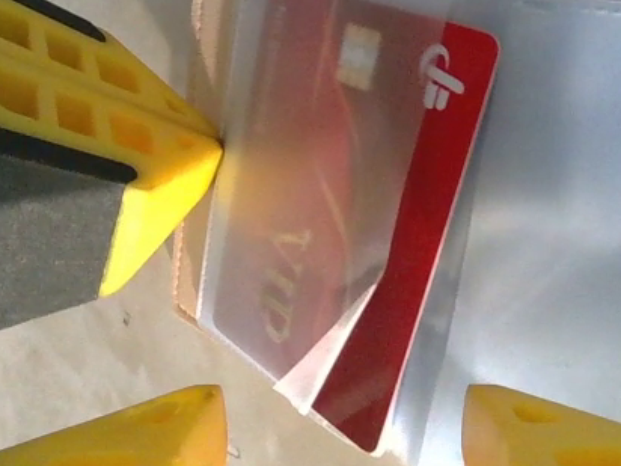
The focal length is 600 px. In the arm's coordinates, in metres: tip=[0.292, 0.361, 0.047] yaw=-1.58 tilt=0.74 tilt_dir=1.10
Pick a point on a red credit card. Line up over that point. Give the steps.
Red credit card: at (359, 391)
Spot straight below the gripper: (435, 356)
Error right in the picture ≈ -0.015 m
Error up in the picture ≈ -0.009 m
Picture right, in the arm's axes = (cos(yaw), sin(yaw)) = (cos(-1.58), sin(-1.58)) = (-0.009, -1.000)
Picture up, in the arm's axes = (-sin(yaw), cos(yaw)) = (1.000, -0.009)
Move = error right · picture right + error up · picture up = -0.015 · (-0.009, -1.000) + (-0.009) · (1.000, -0.009) = (-0.009, 0.015) m
New position = tip + move = (0.292, 0.361) + (-0.009, 0.015) = (0.283, 0.376) m
Length of the move = √((-0.009)² + 0.015²) = 0.017 m
Lined up already (within 0.02 m)? 0.017 < 0.02, so yes
